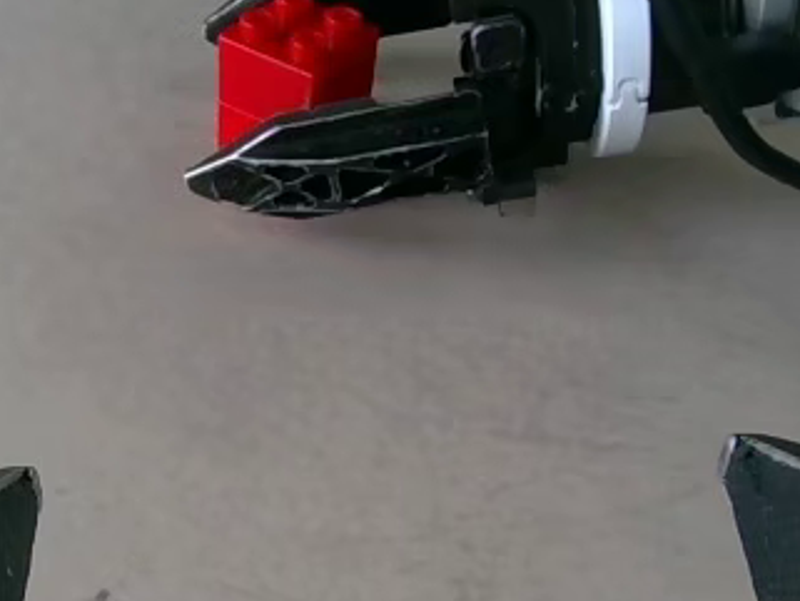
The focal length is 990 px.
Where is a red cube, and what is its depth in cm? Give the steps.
Position in the image: (290, 56)
Opposite edges: (219, 79), (374, 25)
Size in pixels = √((374 − 219)² + (79 − 25)²) = 164 px
True size ≈ 4.2 cm
Depth = focal length × true size ÷ size in pixels = 990 × 4.2 ÷ 164 = 25.4 cm
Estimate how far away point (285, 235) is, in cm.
25.3
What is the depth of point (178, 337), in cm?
22.8
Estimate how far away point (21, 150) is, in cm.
27.5
